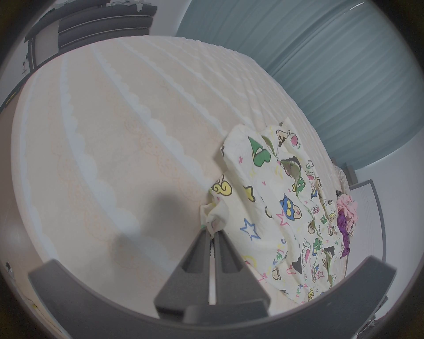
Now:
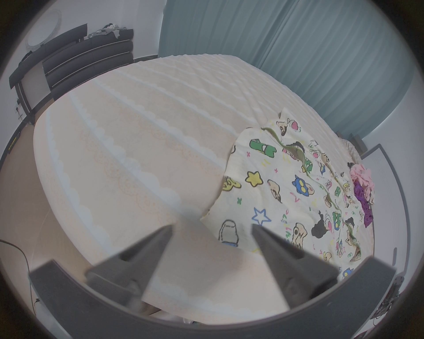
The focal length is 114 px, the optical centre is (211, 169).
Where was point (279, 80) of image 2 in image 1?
[288, 93]
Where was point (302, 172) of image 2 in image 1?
[292, 192]
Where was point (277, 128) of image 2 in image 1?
[275, 137]
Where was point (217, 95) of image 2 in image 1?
[215, 84]
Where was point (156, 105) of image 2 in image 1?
[136, 78]
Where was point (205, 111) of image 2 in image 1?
[191, 96]
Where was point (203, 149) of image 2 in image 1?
[169, 139]
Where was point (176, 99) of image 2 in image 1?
[163, 77]
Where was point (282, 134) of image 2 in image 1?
[279, 145]
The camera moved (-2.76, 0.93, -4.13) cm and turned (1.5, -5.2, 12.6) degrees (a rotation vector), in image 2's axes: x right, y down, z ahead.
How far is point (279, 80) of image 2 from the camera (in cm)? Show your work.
In image 1: (288, 93)
Lens distortion: too large to triangulate
Depth by eye ≈ 99.1 cm
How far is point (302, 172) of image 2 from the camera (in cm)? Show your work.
In image 1: (292, 192)
Lens distortion: too large to triangulate
Depth by eye ≈ 20.7 cm
